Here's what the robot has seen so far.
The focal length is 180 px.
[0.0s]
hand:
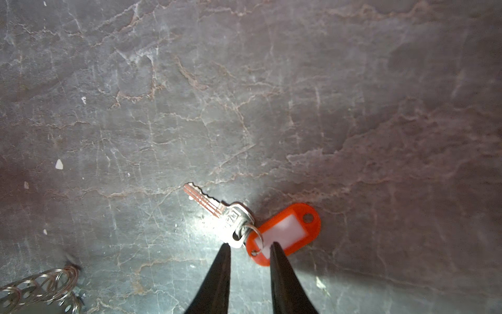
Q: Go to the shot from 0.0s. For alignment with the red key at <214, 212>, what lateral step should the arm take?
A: The left/right displacement of the red key at <214, 212> relative to the tool tip is 21 mm to the left.
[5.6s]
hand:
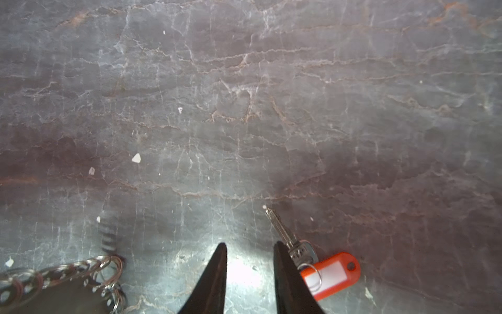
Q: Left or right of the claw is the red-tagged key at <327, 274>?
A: In the photo, the red-tagged key at <327, 274> is found to the right of the gripper.
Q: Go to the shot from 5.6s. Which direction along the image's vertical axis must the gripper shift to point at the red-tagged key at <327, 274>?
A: To face the red-tagged key at <327, 274> head-on, the arm should shift in its camera frame down.
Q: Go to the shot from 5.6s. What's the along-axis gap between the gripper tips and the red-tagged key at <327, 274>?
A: The forward offset of the red-tagged key at <327, 274> from the gripper's fingertips along the tool axis is 18 mm.
